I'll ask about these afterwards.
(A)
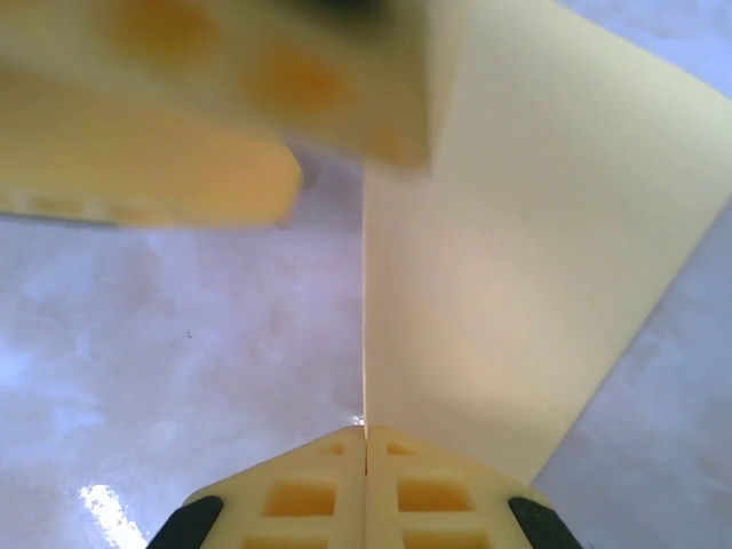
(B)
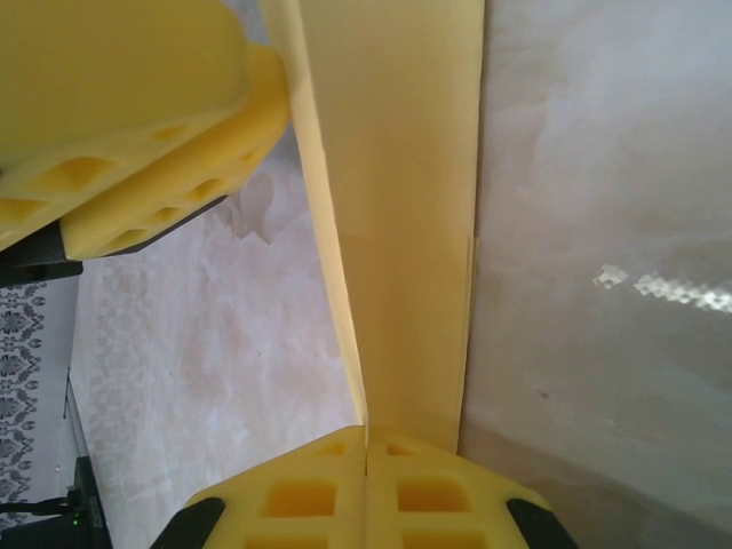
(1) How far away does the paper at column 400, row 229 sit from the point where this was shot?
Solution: 0.090 m.
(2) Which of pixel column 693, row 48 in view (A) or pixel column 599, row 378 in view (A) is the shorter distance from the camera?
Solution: Pixel column 599, row 378 in view (A).
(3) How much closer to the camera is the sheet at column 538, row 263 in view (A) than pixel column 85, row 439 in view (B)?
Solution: 0.333 m.
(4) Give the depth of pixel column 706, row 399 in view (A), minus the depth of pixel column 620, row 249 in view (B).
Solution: 0.039 m.
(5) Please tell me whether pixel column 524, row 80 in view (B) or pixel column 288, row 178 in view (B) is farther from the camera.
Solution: Pixel column 288, row 178 in view (B).
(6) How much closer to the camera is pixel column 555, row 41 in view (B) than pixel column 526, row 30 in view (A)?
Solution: 0.062 m.
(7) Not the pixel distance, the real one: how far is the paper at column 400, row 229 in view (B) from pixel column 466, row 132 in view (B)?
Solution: 0.023 m.
